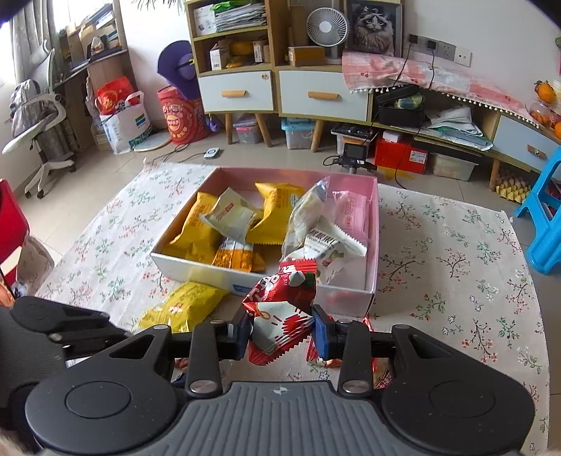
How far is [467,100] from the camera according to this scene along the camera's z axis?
67.1 centimetres

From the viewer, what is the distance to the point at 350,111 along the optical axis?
89.8 centimetres

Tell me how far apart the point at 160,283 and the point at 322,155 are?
3.183ft

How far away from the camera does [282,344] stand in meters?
0.120

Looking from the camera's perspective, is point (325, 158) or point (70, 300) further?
point (325, 158)

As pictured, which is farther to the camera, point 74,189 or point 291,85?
point 74,189

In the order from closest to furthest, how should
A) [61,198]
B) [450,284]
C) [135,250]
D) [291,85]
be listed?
[450,284] < [135,250] < [291,85] < [61,198]

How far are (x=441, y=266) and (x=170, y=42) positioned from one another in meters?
1.656

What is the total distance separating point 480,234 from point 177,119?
4.662 feet

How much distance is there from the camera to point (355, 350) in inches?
3.01

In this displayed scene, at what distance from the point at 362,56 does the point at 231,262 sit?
98.1 cm

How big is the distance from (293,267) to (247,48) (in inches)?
48.37

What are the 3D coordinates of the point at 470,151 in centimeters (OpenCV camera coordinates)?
(75.5, -39.0, 79.3)

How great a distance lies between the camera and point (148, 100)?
1.379 m

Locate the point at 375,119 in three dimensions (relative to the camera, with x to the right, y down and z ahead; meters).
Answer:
(0.369, -0.506, 0.893)

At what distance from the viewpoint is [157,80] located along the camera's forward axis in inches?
49.73

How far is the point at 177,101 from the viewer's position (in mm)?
1134

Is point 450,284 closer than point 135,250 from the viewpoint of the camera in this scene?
Yes

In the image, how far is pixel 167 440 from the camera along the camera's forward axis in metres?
0.035

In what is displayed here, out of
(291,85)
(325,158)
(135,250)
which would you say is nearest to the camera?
(135,250)

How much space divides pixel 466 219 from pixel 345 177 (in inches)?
8.41

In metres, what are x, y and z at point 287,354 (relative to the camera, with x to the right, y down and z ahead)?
(0.005, 0.100, 0.232)

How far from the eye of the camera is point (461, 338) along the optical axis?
0.724 ft
